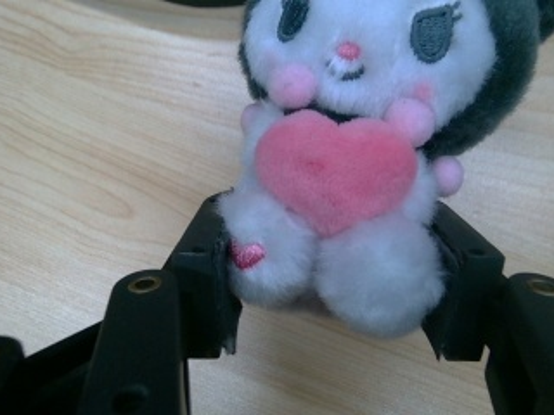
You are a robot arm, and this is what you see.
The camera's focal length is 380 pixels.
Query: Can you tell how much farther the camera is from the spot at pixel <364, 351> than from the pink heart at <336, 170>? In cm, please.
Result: about 7.5 cm
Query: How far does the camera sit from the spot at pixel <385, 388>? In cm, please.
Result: about 13.9 cm
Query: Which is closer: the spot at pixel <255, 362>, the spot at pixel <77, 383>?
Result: the spot at pixel <77, 383>
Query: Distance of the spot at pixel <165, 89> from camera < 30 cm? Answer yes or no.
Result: yes
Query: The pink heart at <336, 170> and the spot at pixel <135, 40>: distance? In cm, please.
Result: about 14.4 cm
